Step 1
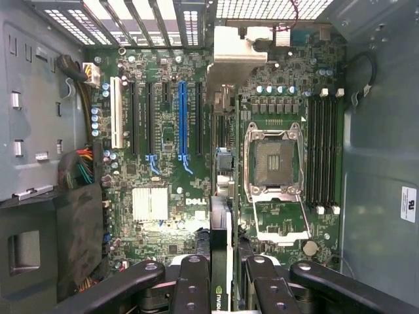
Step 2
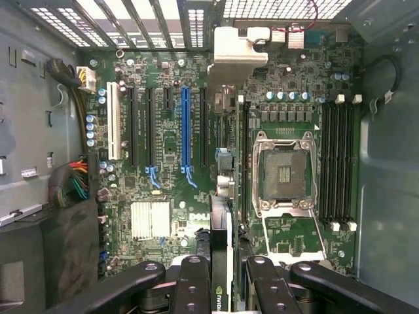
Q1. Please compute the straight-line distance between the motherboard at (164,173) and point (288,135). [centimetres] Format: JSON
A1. {"estimate_cm": 15.3}

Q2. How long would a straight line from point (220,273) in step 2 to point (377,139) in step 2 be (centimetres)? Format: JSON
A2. {"estimate_cm": 25.2}

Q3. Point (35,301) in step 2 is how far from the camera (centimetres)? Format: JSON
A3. {"estimate_cm": 18.6}

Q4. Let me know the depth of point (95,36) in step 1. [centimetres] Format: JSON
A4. {"estimate_cm": 28.2}

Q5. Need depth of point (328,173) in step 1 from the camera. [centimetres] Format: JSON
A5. {"estimate_cm": 33.4}

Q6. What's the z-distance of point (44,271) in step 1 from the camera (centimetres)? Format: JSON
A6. {"estimate_cm": 20.9}

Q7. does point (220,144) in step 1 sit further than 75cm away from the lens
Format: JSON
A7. {"estimate": false}

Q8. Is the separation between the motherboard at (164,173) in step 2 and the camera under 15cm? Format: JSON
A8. {"estimate": false}

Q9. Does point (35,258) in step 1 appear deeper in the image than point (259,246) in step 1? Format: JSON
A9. {"estimate": false}

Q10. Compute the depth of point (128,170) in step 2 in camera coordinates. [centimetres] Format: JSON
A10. {"estimate_cm": 30.1}

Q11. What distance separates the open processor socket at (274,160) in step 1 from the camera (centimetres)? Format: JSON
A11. {"estimate_cm": 33.1}

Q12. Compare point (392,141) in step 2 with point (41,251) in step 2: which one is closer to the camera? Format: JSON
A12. {"estimate": "point (41,251) in step 2"}

